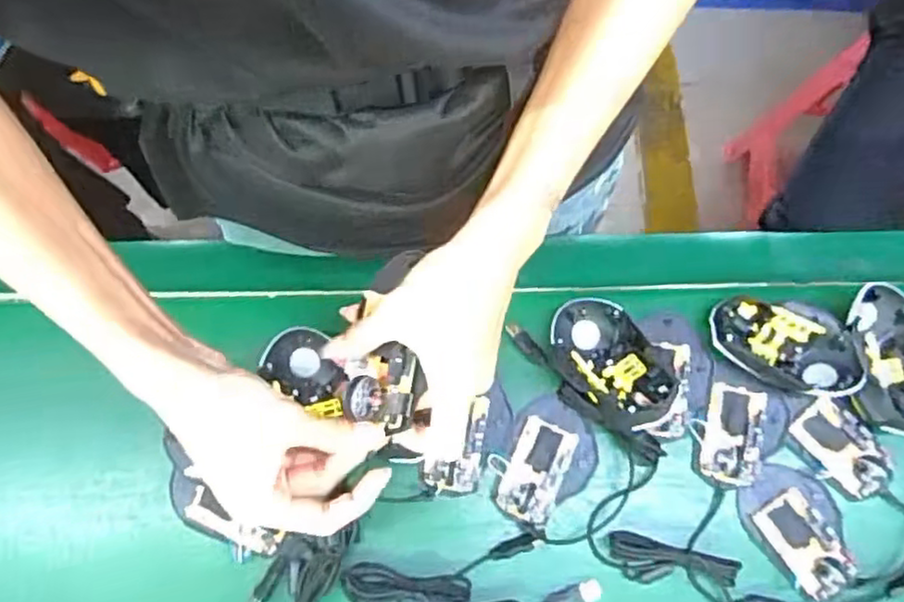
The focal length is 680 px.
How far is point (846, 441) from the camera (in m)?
0.554
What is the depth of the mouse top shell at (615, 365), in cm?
57.1
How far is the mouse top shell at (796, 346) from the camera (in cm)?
58.2
